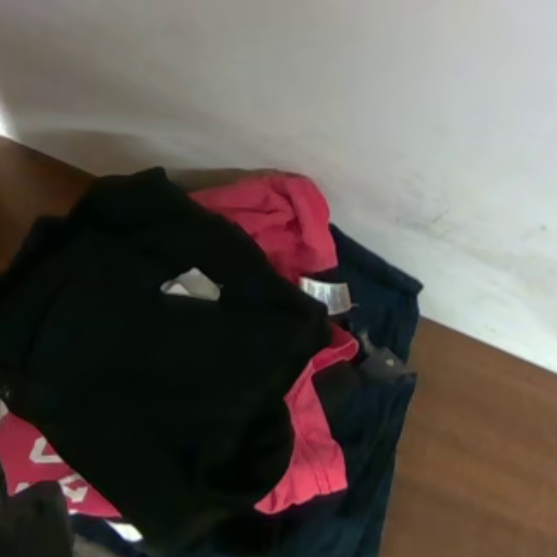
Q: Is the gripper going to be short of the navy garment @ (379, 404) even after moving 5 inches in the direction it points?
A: yes
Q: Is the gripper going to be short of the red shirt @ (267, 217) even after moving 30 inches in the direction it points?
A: no
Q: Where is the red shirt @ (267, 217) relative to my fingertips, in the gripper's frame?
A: Measured from the fingertips in the gripper frame, the red shirt @ (267, 217) lies 5.8 centimeters to the left, 5.0 centimeters down and 33.7 centimeters forward.
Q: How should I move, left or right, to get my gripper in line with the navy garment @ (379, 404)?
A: Easy: right.
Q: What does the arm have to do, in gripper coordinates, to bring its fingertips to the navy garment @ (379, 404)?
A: The gripper should go 2.5 centimeters to the right, 17.2 centimeters down and 27.0 centimeters forward.
